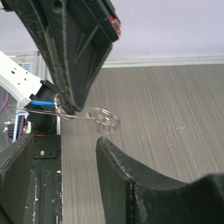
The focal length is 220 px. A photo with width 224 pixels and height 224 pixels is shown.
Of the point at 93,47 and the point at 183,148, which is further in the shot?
the point at 183,148

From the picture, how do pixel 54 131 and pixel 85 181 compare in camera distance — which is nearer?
pixel 85 181

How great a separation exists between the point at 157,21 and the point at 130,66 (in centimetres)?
15.9

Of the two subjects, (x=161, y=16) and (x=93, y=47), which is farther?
(x=161, y=16)

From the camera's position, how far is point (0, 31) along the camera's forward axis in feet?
2.205

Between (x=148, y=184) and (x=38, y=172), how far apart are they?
0.497m

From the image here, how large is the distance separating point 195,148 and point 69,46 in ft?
1.737

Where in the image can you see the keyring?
[95,116]

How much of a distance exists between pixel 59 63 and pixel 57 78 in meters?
0.012

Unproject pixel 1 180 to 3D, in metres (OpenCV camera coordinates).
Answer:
(-0.039, 0.024, 0.072)

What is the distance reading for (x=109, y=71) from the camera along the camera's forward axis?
748mm

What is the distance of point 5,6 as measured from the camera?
28.8 cm

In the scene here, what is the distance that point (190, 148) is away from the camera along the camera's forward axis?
0.617 m

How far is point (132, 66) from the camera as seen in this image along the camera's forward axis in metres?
0.771

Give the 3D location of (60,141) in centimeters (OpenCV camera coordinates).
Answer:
(-13.6, 7.8, 57.3)

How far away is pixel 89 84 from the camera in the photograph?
0.189 meters

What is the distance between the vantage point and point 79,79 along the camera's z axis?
17.9 cm

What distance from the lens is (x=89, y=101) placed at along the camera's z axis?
2.181ft
